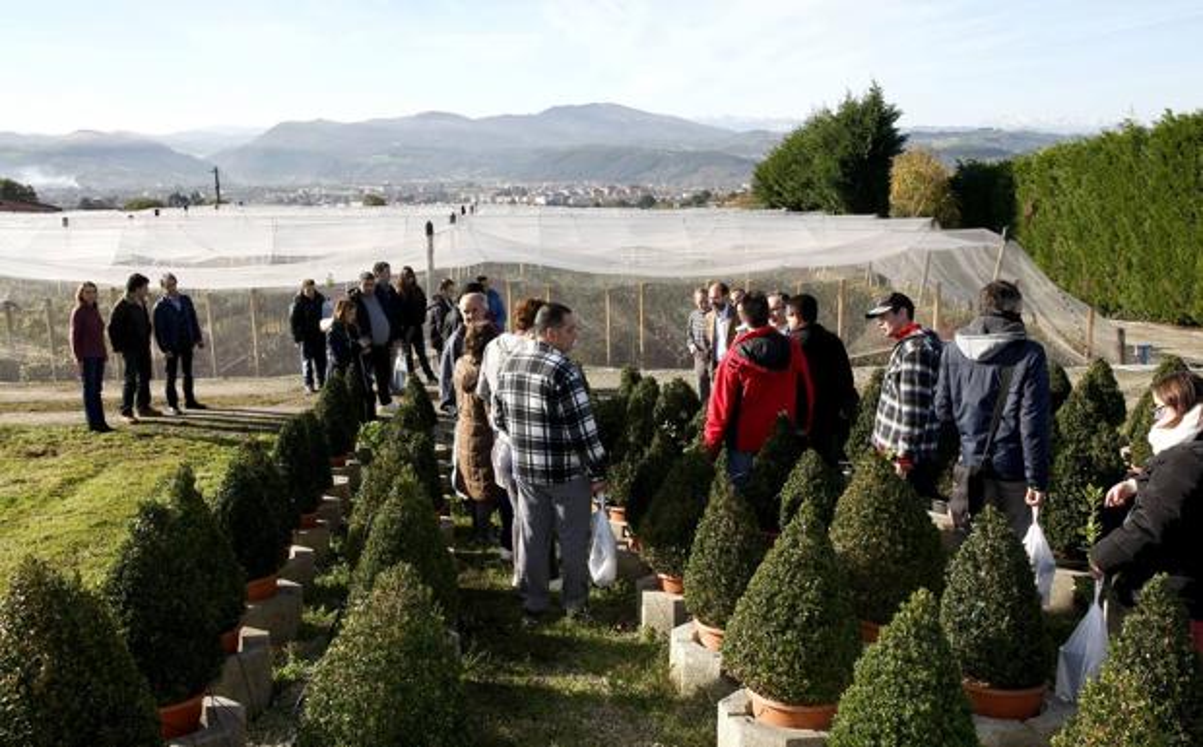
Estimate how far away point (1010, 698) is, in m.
4.258
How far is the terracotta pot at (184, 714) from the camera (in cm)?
424.6
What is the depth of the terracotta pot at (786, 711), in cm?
418.4
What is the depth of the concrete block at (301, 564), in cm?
673.4
